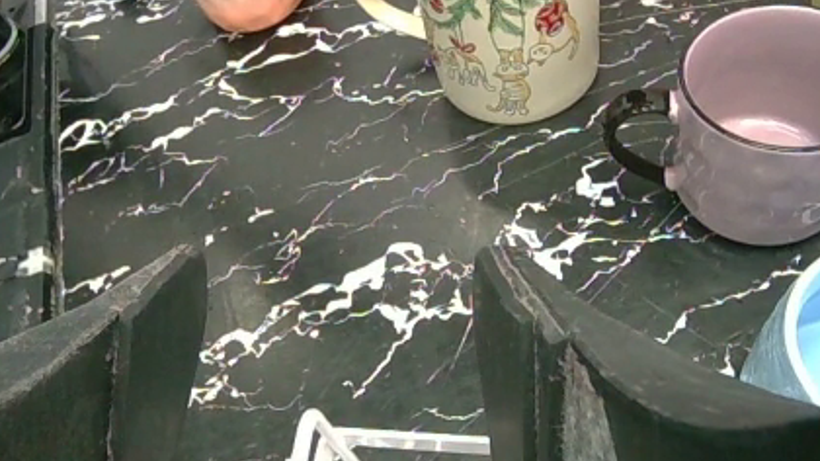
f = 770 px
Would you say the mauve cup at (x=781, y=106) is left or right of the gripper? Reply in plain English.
To grasp the mauve cup at (x=781, y=106), the jaws have to slide right.
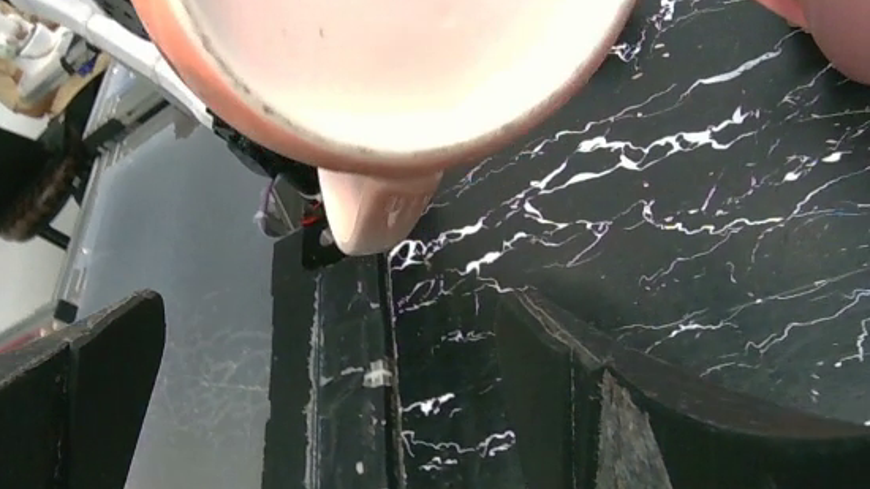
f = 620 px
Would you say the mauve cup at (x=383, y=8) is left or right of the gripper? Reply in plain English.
To grasp the mauve cup at (x=383, y=8), the jaws have to slide right.
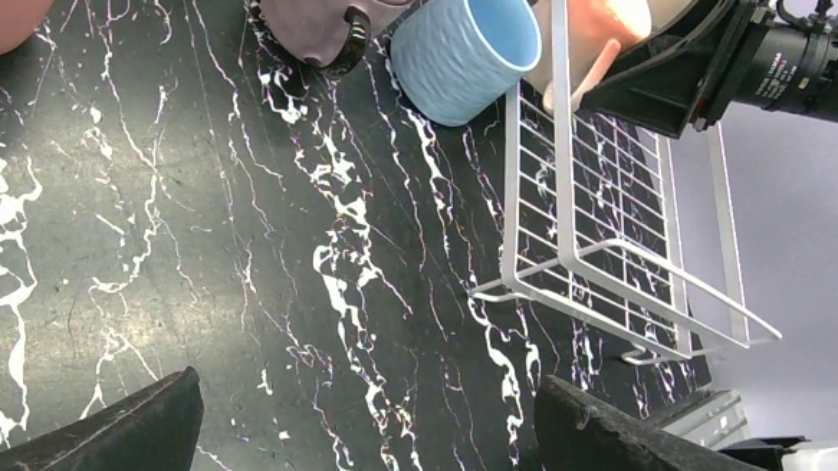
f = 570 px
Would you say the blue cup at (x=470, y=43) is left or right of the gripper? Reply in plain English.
To grasp the blue cup at (x=470, y=43), the jaws have to slide right.
